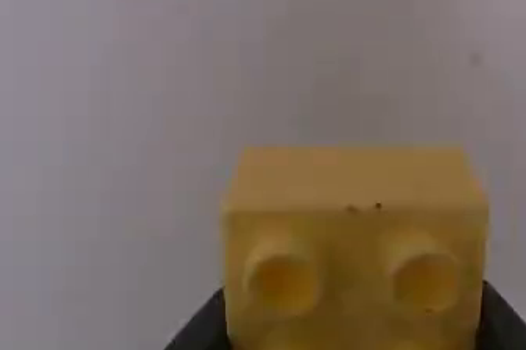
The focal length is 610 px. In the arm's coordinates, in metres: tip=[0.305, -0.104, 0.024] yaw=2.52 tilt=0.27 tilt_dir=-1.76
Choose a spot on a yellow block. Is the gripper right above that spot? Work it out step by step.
Yellow block: at (354, 186)
Going straight down, the gripper lands at: (354, 318)
Offset right in the image ≈ 0.001 m
Offset up in the image ≈ 0.026 m
Image right, in the arm's axes = (cos(yaw), sin(yaw)) = (cos(2.52), sin(2.52)) = (-0.813, 0.582)
Image up, in the arm's axes = (-sin(yaw), cos(yaw)) = (-0.582, -0.813)
Move = offset right × image right + offset up × image up = 0.001 × (-0.813, 0.582) + 0.026 × (-0.582, -0.813) = (-0.016, -0.021) m
New position = tip + move = (0.305, -0.104) + (-0.016, -0.021) = (0.289, -0.125) m
Length of the move = √((-0.016)² + (-0.021)²) = 0.026 m
Lined up (within 0.02 m)? 0.026 ≥ 0.02, so no
